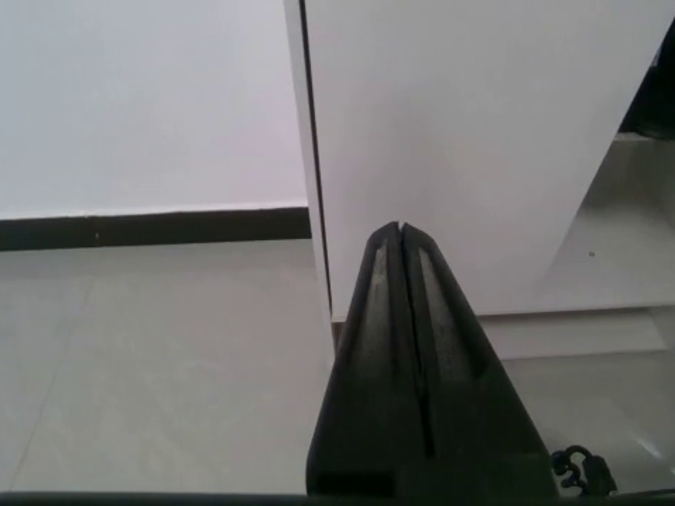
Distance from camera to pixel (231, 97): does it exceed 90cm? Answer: no
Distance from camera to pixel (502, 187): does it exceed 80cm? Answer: no
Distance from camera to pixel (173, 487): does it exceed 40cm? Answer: yes
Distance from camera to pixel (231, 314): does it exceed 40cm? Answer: yes
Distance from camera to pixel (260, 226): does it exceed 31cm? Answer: yes
